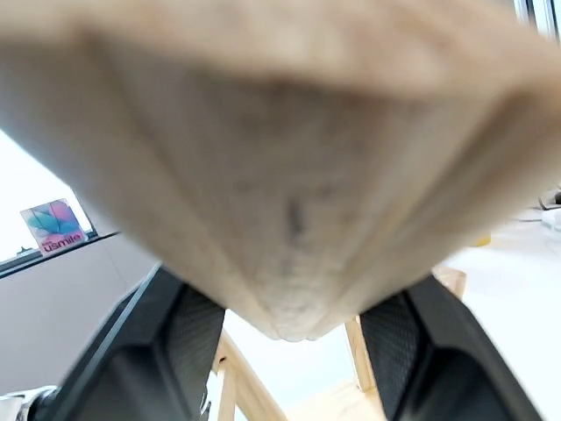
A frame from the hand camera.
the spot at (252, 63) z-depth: 3.9 centimeters
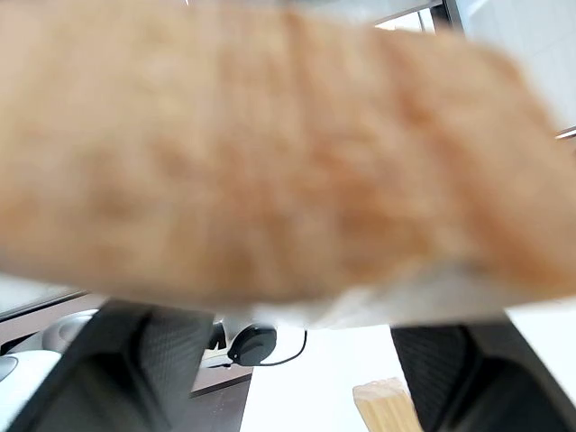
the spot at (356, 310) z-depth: 6.1 centimeters
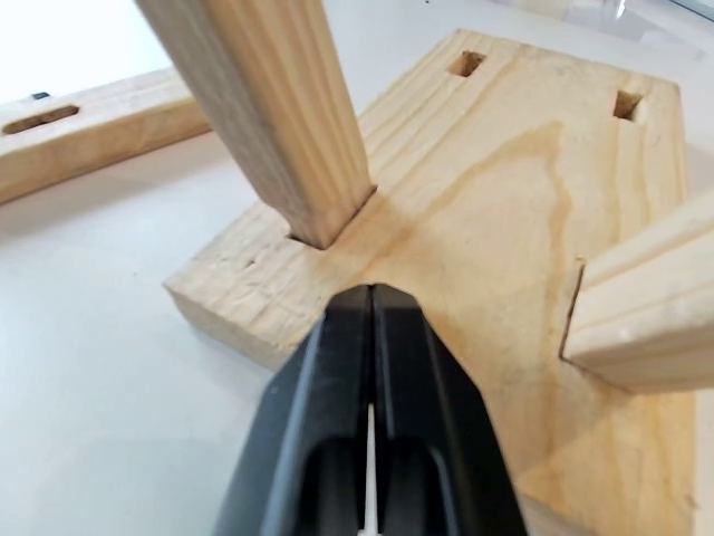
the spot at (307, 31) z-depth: 7.5 centimeters
